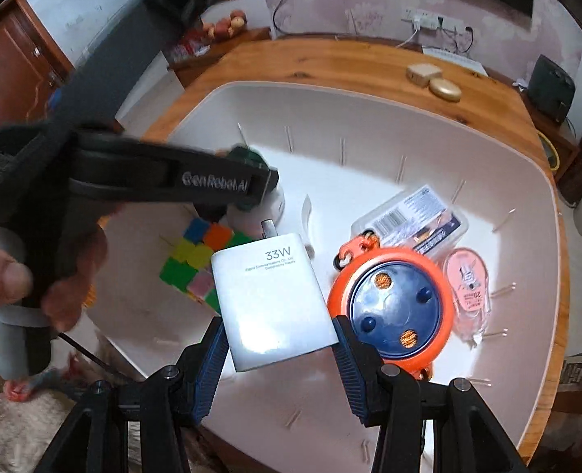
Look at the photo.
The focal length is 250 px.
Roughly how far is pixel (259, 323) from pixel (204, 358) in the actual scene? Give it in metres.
It's about 0.026 m.
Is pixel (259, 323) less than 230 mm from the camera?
yes
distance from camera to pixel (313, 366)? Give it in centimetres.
Roughly 17.0 cm from the viewpoint.
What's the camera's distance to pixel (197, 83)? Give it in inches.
Roughly 16.3 in from the viewpoint.
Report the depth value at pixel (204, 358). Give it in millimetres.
80 mm, roughly.
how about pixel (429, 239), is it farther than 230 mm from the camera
no
